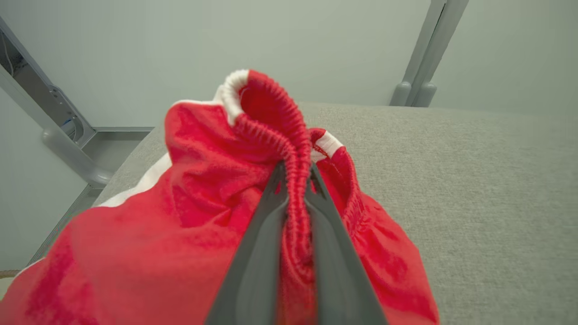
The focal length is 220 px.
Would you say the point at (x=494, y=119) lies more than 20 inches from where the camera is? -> No.
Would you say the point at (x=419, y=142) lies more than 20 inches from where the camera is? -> No.
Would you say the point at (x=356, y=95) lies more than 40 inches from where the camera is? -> No.
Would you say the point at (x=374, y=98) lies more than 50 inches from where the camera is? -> No.
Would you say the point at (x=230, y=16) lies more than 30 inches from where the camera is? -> No.
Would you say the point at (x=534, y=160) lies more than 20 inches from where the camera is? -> No.
